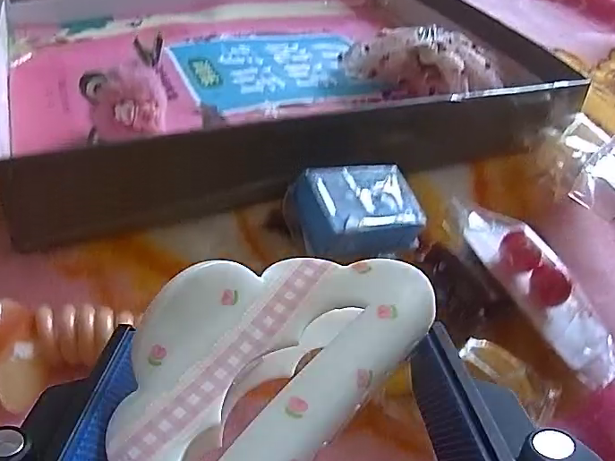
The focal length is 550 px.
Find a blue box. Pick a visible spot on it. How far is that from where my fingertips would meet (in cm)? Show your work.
Where the fingertips would meet: at (273, 346), depth ≈ 13.1 cm
Blue box: at (347, 211), depth ≈ 18.7 cm
Ahead = object depth - fingertip depth = 18.7 - 13.1 = 5.6 cm
Right of the fingertips ≈ 2.5 cm
Down from the fingertips ≈ -3.2 cm
Distance = sqrt(ahead^2 + right^2 + down^2) = sqrt(5.6^2 + 2.5^2 + (-3.2)^2) = 6.9 cm
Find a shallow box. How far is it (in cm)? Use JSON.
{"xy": [248, 123], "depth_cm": 18.9}
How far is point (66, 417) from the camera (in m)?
0.082
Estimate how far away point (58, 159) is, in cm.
16.6
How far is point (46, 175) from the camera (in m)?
0.169
